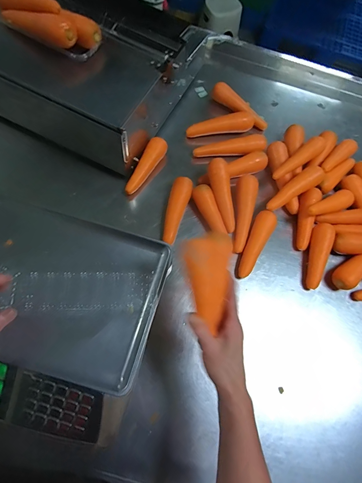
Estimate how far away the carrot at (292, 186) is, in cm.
61.9
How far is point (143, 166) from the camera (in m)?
0.62
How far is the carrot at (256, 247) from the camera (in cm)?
59.9
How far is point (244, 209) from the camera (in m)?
0.60
